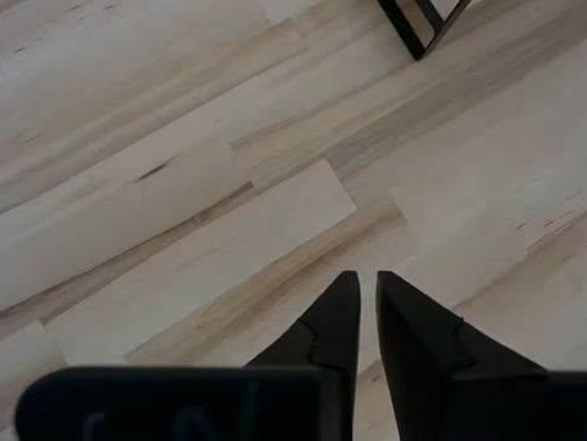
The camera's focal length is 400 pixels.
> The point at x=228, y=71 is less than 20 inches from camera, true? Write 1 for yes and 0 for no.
1
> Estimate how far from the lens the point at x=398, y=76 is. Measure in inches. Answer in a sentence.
It's about 10.9 inches away.
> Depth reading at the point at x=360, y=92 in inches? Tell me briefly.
Close to 10.8 inches.
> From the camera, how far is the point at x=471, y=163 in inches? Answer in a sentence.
The point at x=471, y=163 sits about 10.8 inches away.
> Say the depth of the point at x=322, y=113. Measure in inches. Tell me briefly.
10.7 inches.
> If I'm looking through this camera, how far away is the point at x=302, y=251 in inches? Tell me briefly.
Looks like 10.5 inches.
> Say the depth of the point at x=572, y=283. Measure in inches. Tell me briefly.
Roughly 10.6 inches from the viewpoint.
